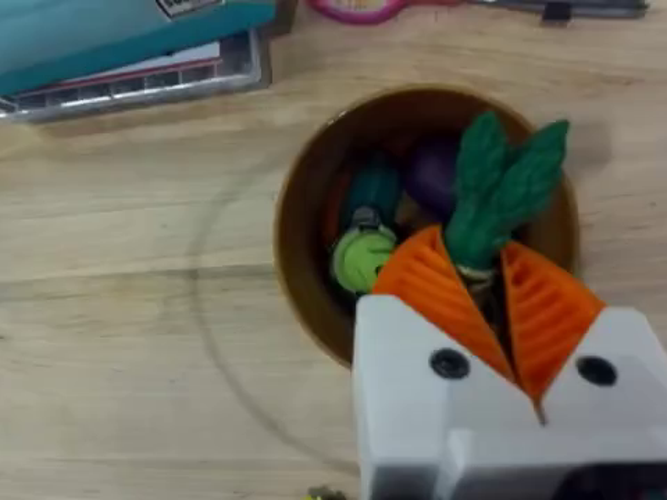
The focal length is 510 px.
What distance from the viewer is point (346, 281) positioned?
0.27 metres

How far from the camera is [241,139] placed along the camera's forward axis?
366 millimetres

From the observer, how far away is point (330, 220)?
0.30 meters

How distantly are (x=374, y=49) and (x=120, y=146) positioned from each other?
0.659 ft

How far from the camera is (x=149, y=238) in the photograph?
373 mm

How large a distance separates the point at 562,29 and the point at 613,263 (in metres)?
0.15

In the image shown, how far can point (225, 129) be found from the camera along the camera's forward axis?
1.209ft

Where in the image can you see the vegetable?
[499, 181]

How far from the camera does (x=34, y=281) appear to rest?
0.39m

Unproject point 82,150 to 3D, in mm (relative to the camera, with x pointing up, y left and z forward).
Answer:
(76, 191, 389)

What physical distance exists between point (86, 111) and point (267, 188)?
15.4cm

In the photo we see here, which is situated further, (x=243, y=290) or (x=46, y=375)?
(x=46, y=375)

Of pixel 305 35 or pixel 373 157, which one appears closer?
pixel 373 157

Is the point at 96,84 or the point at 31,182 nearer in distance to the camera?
the point at 96,84

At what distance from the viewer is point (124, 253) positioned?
376 mm

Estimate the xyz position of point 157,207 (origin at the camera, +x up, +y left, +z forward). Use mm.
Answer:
(31, 129, 374)

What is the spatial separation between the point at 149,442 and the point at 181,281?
0.12m

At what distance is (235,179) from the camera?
36.4 cm
